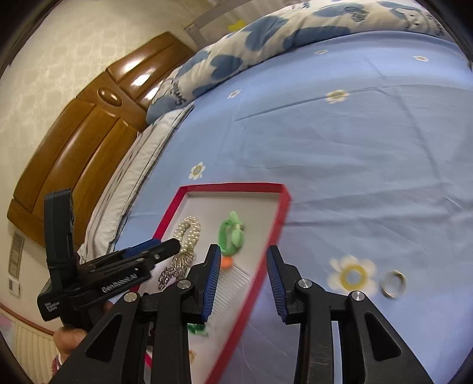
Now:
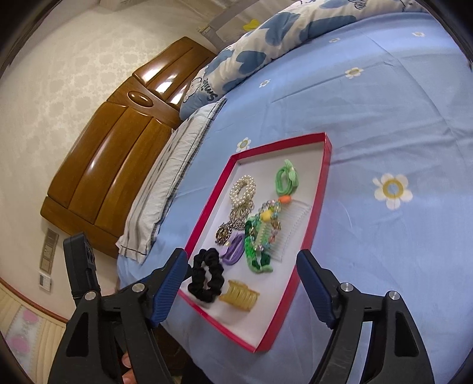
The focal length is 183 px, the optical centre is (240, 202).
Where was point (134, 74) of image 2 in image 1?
[108, 69]
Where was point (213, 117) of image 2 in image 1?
[177, 126]
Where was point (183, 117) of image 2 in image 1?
[149, 121]
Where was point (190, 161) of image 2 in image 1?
[147, 176]
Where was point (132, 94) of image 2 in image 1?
[102, 92]
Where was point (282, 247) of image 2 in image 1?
[217, 317]
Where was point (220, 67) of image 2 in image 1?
[192, 70]
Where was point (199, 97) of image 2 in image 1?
[167, 101]
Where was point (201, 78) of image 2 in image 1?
[172, 80]
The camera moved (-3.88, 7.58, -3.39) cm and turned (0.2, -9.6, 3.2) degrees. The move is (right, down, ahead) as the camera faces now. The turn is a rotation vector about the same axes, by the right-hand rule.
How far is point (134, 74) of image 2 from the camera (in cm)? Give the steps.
Same point in image 1: (108, 69)
Lens distortion: too large to triangulate
Estimated depth ~ 85.1 cm
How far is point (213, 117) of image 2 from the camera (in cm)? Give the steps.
Same point in image 1: (177, 126)
Lens distortion: too large to triangulate
Estimated depth ~ 71.2 cm
